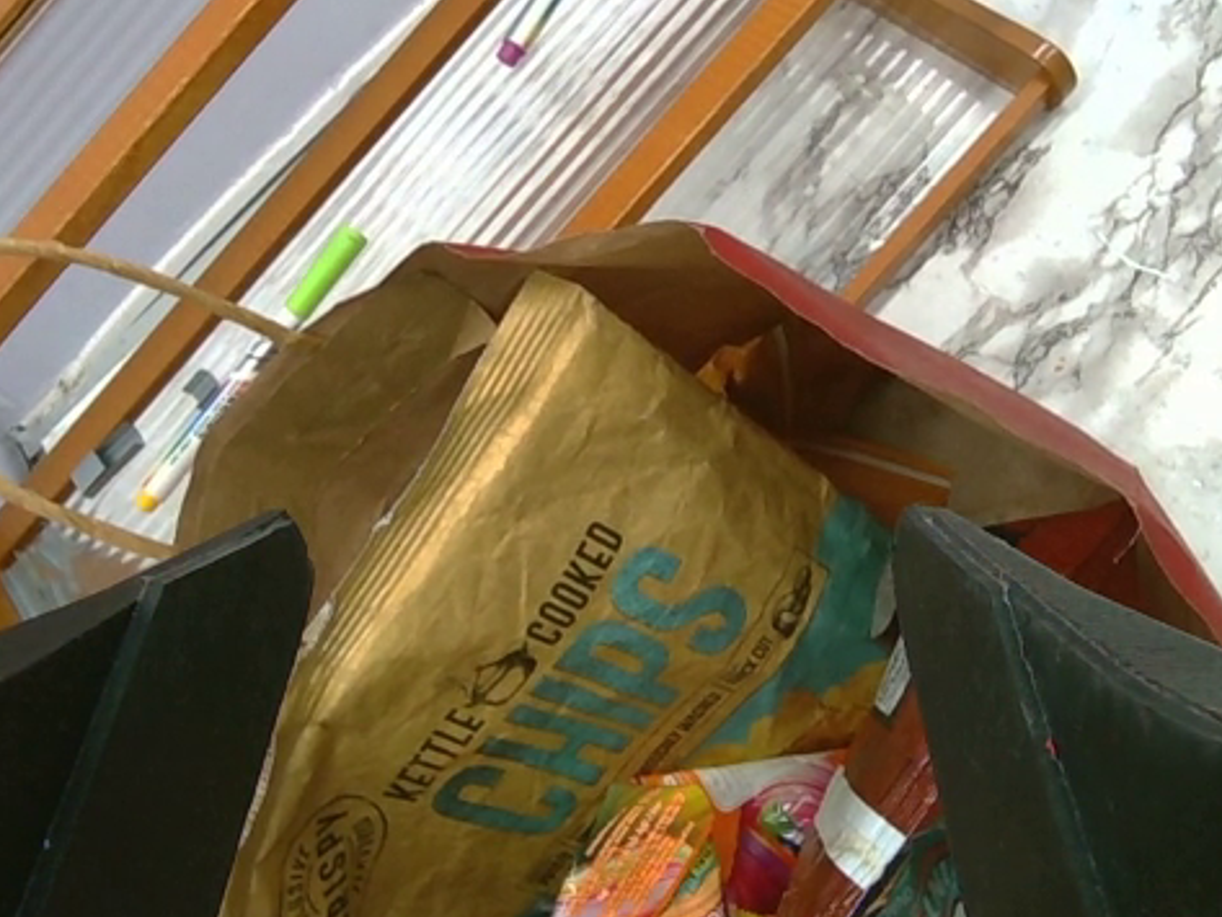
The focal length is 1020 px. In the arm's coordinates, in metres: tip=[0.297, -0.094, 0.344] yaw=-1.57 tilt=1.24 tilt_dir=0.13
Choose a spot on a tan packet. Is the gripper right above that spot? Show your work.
Tan packet: pixel (613, 587)
Going straight down, the gripper lands at: (851, 666)
Gap right in the picture ~ -0.053 m
Gap up in the picture ~ 0.016 m
Picture right, in the arm's axes = (cos(yaw), sin(yaw)) = (cos(-1.57), sin(-1.57)) = (0.001, -1.000)
Picture up, in the arm's axes = (-sin(yaw), cos(yaw)) = (1.000, 0.001)
Move = gap right * picture right + gap up * picture up = -0.053 * (0.001, -1.000) + 0.016 * (1.000, 0.001) = (0.016, 0.053) m
Goal = tip + move = (0.297, -0.094) + (0.016, 0.053) = (0.313, -0.041) m
Distance to move = sqrt(0.016**2 + 0.053**2) = 0.055 m
Lined up (within 0.02 m)? 0.055 >= 0.02, so no
